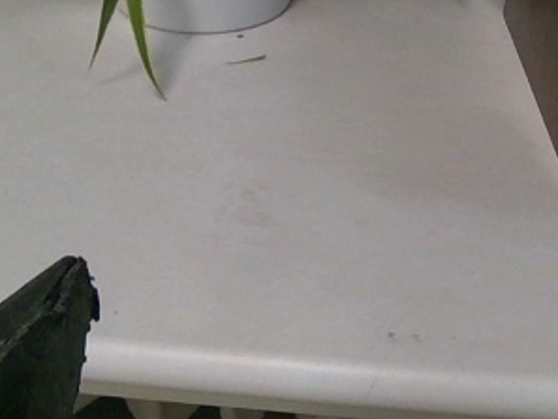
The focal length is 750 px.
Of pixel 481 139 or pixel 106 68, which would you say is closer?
pixel 481 139

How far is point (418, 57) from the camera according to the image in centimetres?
53.6

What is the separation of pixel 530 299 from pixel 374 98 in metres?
0.193

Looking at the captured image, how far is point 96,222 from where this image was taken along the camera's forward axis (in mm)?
384

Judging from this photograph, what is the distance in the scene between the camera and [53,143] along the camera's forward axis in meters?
0.439

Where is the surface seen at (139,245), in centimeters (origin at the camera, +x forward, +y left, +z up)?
(37.1, 6.7, -1.7)

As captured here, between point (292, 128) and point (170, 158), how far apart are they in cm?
7.7

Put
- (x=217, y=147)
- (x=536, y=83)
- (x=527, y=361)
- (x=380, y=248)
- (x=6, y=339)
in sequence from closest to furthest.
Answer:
1. (x=6, y=339)
2. (x=527, y=361)
3. (x=380, y=248)
4. (x=217, y=147)
5. (x=536, y=83)

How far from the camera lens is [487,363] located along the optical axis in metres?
0.312

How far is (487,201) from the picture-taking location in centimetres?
40.0

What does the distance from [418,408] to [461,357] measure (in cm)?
2.7

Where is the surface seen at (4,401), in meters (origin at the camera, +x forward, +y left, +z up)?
(0.081, 0.028, -0.020)

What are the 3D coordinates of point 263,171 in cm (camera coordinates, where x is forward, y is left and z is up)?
(41.9, 0.8, 2.1)

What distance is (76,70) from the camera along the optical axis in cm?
50.9

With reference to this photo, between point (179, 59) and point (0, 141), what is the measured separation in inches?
5.51

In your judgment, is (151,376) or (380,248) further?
(380,248)

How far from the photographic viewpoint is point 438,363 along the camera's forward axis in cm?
31.2

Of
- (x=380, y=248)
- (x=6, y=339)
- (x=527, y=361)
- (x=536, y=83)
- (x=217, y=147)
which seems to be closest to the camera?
(x=6, y=339)

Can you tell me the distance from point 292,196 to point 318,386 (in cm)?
12.0

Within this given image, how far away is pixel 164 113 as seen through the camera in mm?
467

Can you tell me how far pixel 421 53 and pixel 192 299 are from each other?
0.291 meters

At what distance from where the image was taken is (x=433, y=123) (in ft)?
1.524

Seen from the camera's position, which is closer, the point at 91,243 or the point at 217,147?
the point at 91,243
